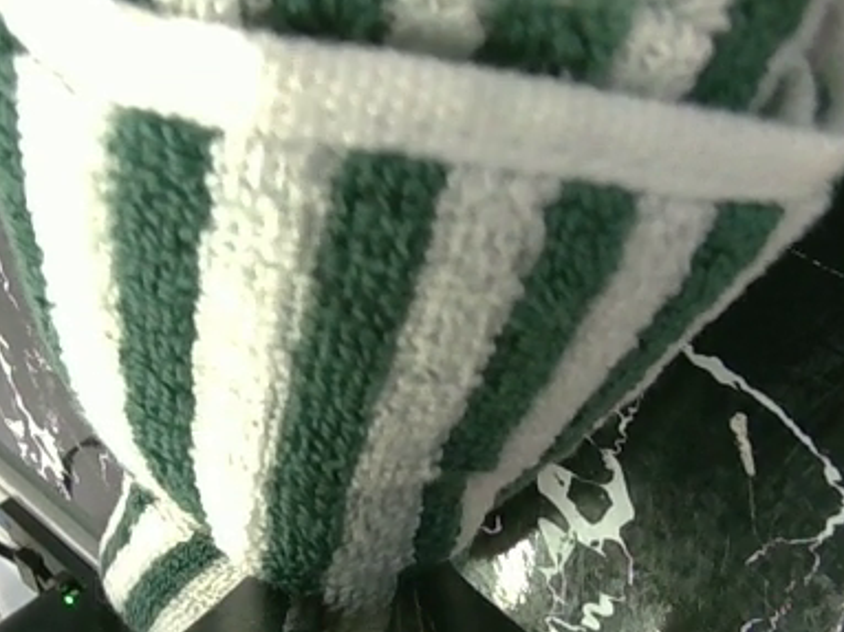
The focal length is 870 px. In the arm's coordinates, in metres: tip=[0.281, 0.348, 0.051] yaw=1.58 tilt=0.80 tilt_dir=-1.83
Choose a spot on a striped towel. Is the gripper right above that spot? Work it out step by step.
Striped towel: at (384, 168)
Where the gripper would land: (506, 413)
Gap right in the picture ≈ 0.032 m (measured parallel to the ground, though from here the point appears left of the landing spot)
Gap up in the picture ≈ 0.083 m
Picture right, in the arm's axes = (cos(yaw), sin(yaw)) = (cos(1.58), sin(1.58)) = (-0.009, 1.000)
Picture up, in the arm's axes = (-sin(yaw), cos(yaw)) = (-1.000, -0.009)
Move = gap right × picture right + gap up × picture up = 0.032 × (-0.009, 1.000) + 0.083 × (-1.000, -0.009) = (-0.083, 0.031) m
Goal = tip + move = (0.281, 0.348) + (-0.083, 0.031) = (0.198, 0.379) m
Distance to move = √((-0.083)² + 0.031²) = 0.089 m
Lined up (within 0.02 m)? 0.089 ≥ 0.02, so no
